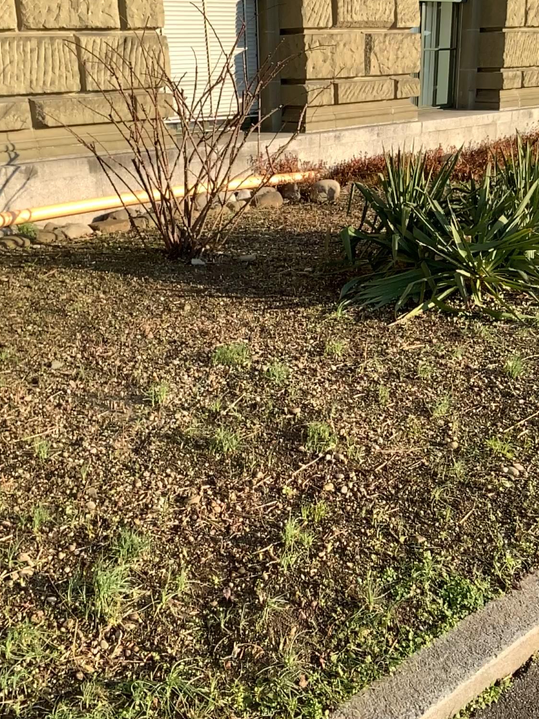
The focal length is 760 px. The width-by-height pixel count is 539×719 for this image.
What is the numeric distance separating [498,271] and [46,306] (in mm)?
2685

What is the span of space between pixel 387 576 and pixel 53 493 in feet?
3.80

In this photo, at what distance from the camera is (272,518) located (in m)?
2.51

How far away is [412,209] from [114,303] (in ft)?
6.32

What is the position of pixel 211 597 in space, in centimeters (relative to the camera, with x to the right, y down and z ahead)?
(-16, 66, 214)

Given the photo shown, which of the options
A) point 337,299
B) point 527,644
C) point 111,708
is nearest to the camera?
point 111,708

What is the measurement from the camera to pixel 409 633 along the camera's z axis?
2030mm

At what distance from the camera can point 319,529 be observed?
8.06ft

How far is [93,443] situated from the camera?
2.97m

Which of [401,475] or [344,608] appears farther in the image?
[401,475]

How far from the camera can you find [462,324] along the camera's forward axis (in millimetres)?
4112

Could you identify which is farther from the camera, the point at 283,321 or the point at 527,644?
the point at 283,321

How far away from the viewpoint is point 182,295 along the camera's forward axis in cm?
464

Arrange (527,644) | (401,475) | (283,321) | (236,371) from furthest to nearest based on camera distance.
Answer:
(283,321), (236,371), (401,475), (527,644)

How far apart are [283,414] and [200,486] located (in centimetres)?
63

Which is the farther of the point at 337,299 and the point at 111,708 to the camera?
the point at 337,299

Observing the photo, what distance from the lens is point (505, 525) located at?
247 cm

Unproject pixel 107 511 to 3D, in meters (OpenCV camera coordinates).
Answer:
(-0.53, 0.50, 2.53)

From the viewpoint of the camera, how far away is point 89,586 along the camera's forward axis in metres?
2.16

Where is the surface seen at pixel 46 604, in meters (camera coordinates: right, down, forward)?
(-0.61, 0.67, 2.09)

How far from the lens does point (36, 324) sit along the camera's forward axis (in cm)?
414

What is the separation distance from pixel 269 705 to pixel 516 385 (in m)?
2.07

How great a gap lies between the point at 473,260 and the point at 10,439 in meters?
2.86
